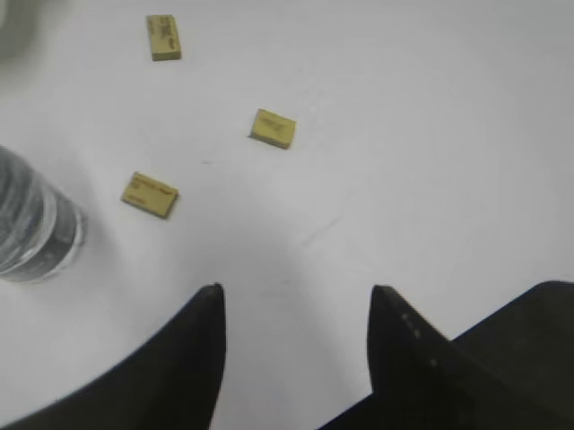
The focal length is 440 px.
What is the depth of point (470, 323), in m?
0.346
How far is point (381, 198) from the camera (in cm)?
34.9
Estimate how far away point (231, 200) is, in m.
0.322
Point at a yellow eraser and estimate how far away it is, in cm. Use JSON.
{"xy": [148, 194], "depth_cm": 29.9}
